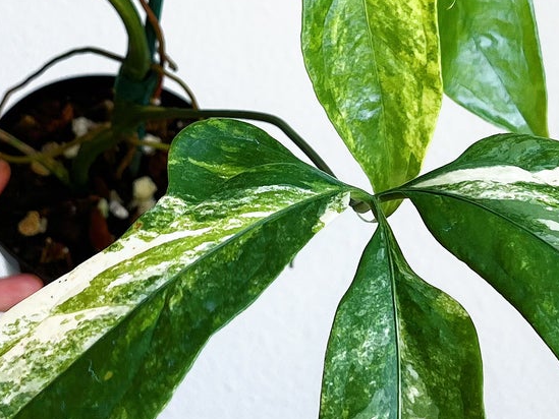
Tell me how far into the scene the nursery pot at pixel (x=91, y=170) sits, measured from the camera.
I'd estimate 791 millimeters.
